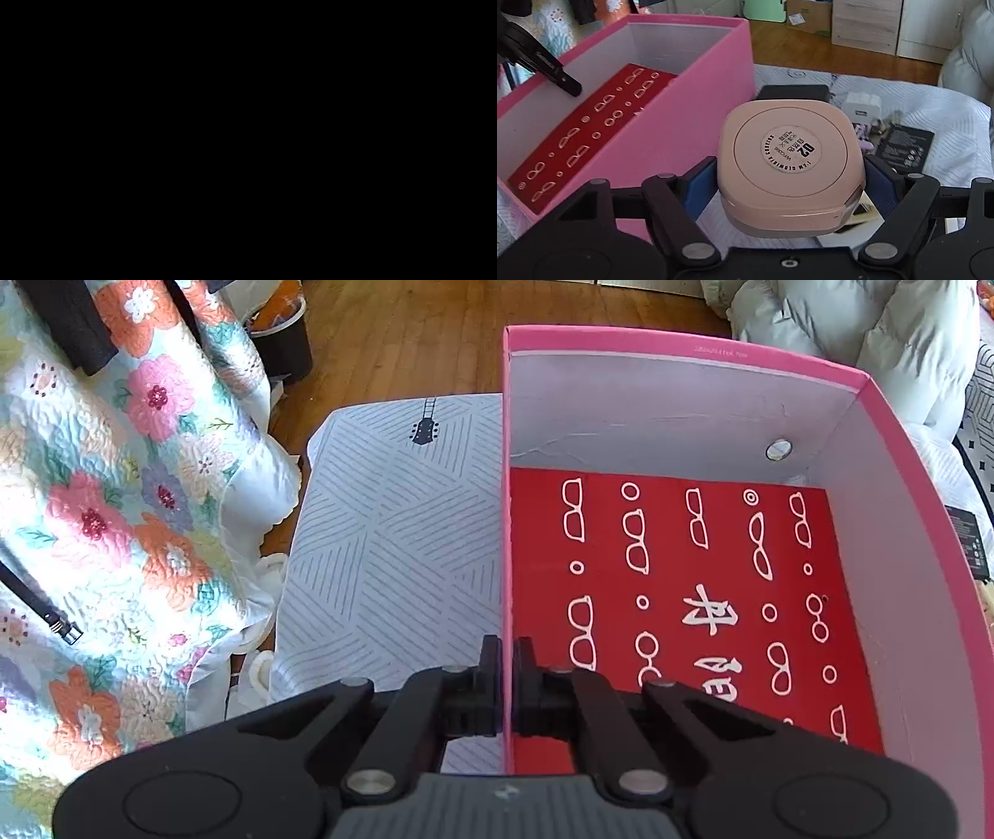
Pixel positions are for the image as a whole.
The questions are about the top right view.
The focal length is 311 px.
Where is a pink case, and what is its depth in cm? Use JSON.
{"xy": [789, 161], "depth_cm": 11.9}
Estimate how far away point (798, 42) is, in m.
2.13
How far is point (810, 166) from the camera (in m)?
0.12
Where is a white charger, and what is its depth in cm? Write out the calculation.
Pixel: (861, 109)
Opposite edges: (841, 104), (881, 112)
Apparent size = √((881 − 841)² + (112 − 104)²) = 41 px
Physical size ≈ 4.4 cm
Distance = focal length × physical size / apparent size = 311 × 4.4 / 41 = 33.4 cm
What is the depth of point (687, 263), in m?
0.05
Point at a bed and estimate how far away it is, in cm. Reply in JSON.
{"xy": [949, 128], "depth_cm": 31.5}
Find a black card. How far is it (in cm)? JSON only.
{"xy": [908, 141], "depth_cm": 28.6}
